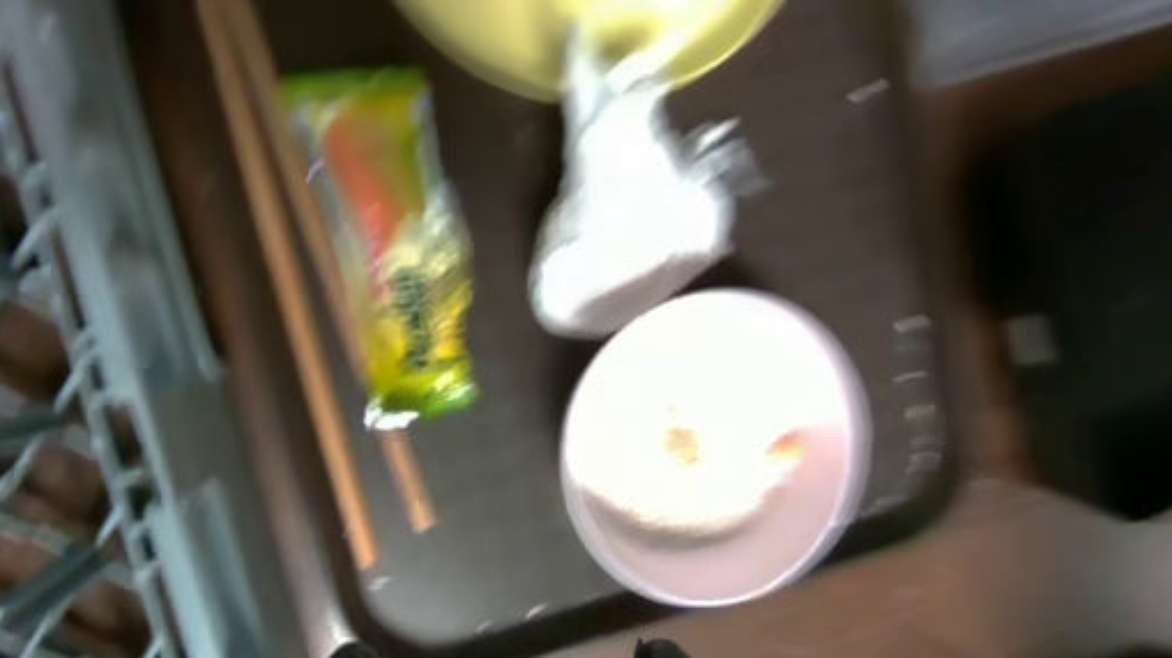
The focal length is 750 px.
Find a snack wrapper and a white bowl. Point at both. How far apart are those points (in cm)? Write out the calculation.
Snack wrapper: pixel (362, 111), depth: about 29.1 cm
White bowl: pixel (772, 353), depth: about 30.1 cm
Gap across the image: about 18.8 cm
Depth gap = 30.1 - 29.1 = 1.0 cm
Straight-line distance = sqrt(gap across the image^2 + depth gap^2) = sqrt(18.8^2 + 1.0^2) = 18.8 cm
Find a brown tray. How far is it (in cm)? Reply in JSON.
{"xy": [480, 590], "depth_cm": 31.7}
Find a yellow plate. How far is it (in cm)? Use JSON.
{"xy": [500, 35], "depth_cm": 29.5}
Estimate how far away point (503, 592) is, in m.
0.319
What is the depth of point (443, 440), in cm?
30.8
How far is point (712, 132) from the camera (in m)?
0.317
